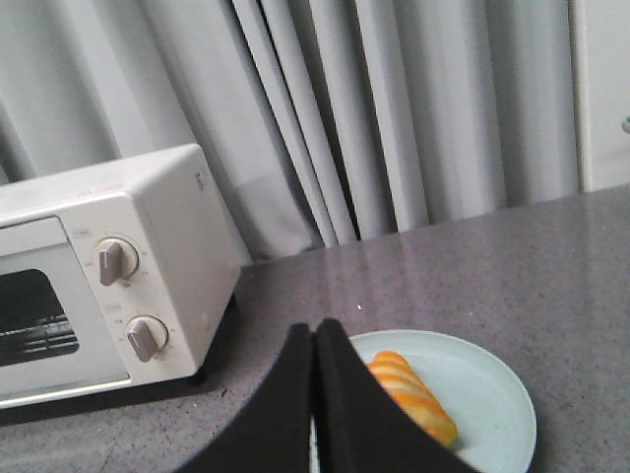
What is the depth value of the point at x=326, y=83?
66.2 cm
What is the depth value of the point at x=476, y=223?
67.2 cm
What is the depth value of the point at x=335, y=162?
70.3 cm
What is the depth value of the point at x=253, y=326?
55.1 cm
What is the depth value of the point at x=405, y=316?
49.5 cm
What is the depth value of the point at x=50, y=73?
66.8 cm
